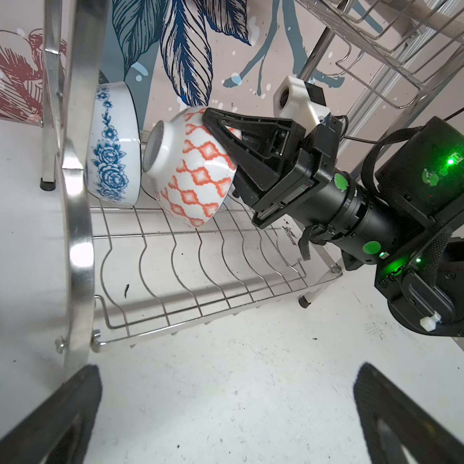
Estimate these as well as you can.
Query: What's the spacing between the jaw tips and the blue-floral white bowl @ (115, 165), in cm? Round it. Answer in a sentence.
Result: The distance from the fingertips to the blue-floral white bowl @ (115, 165) is 19 cm.
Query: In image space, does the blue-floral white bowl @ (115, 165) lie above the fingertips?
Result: Yes.
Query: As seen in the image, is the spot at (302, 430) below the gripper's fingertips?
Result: Yes.
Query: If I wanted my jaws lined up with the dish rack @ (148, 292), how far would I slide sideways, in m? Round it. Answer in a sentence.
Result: The lateral move that lines the hand up with the dish rack @ (148, 292) is 0.08 m to the left.
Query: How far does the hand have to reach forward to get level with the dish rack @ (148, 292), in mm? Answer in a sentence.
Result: In the pointing direction, the distance still to close between the jaws and the dish rack @ (148, 292) is 170 mm.
